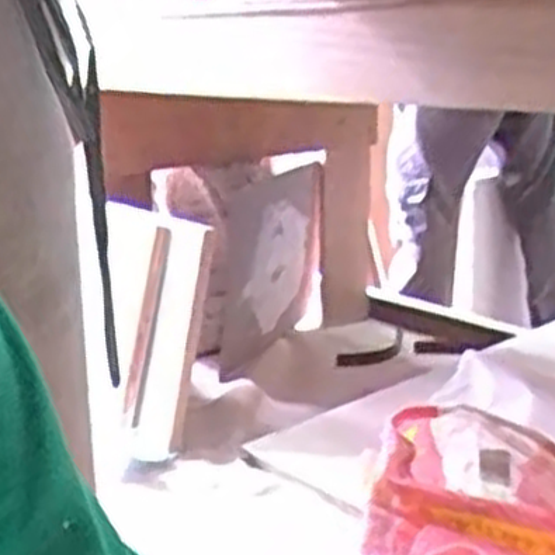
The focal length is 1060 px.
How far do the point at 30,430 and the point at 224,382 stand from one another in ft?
4.18

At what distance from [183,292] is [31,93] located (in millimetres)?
676

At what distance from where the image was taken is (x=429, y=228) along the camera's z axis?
2262 mm

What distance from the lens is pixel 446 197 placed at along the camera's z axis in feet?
7.41

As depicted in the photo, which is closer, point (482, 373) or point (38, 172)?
point (38, 172)

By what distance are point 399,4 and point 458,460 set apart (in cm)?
41.0

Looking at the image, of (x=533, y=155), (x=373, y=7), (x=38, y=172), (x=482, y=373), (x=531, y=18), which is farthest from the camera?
(x=533, y=155)

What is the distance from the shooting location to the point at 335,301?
1.98 metres

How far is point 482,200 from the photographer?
8.153ft

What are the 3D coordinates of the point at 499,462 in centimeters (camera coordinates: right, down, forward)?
(19.8, 16.7, 95.9)

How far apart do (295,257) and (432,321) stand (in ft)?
0.86

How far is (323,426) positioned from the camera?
4.493 feet

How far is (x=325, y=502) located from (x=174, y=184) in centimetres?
66.9

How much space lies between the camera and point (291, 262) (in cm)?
176.4

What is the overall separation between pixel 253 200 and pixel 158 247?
37.7 cm

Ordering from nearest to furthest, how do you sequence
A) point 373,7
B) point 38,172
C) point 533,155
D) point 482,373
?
1. point 38,172
2. point 373,7
3. point 482,373
4. point 533,155

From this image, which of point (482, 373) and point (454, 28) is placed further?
point (482, 373)

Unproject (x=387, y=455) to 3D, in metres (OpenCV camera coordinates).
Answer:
(0.088, 0.144, 0.856)

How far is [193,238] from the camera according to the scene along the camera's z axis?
1.33 metres

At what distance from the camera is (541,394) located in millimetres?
1287

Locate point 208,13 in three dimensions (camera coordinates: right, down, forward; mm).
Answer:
(-83, -314, 1277)

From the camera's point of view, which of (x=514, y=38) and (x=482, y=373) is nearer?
(x=514, y=38)

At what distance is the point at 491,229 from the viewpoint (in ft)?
8.14
